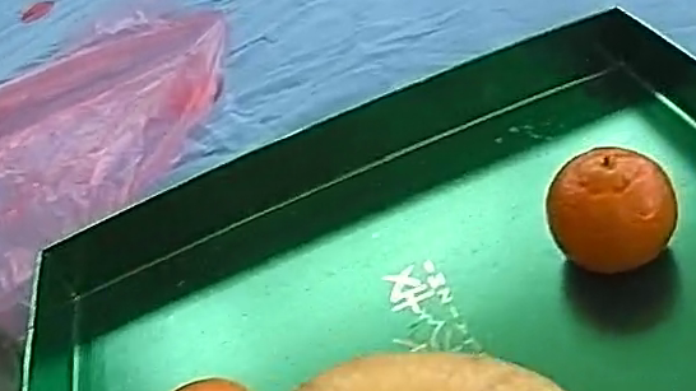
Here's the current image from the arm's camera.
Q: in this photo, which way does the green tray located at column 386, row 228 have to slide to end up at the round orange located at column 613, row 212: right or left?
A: Right.
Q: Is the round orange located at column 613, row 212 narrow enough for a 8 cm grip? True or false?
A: True.
